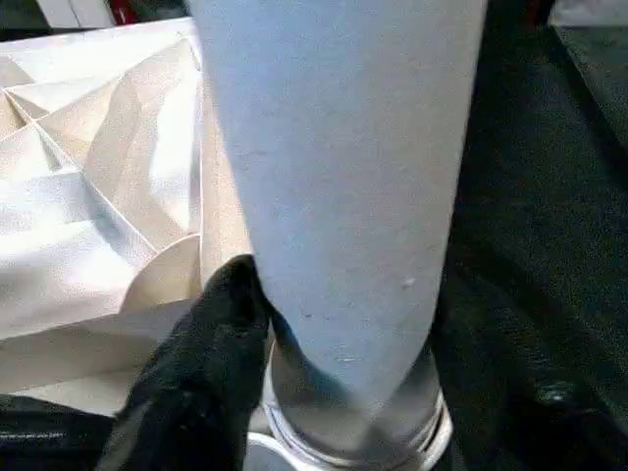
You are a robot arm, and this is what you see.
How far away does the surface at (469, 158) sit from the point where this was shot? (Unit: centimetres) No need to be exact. 33 centimetres
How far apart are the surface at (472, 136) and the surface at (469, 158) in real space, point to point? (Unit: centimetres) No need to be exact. 4 centimetres
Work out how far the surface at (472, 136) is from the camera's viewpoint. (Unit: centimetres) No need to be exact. 35 centimetres
